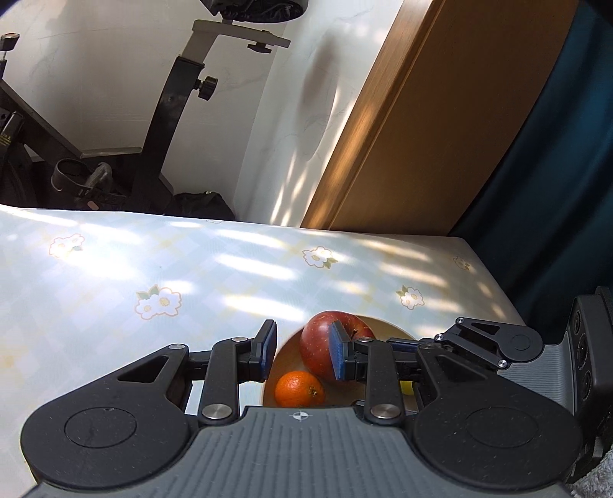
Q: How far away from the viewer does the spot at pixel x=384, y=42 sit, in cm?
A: about 28.9 centimeters
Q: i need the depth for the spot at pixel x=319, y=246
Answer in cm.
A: about 37.6 centimeters
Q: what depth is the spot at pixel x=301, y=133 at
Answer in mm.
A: about 543 millimeters
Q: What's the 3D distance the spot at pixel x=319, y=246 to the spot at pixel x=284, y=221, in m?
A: about 0.257 meters
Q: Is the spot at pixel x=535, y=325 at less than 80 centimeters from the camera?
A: yes
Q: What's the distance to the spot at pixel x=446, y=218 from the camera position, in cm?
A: about 52.8 centimeters
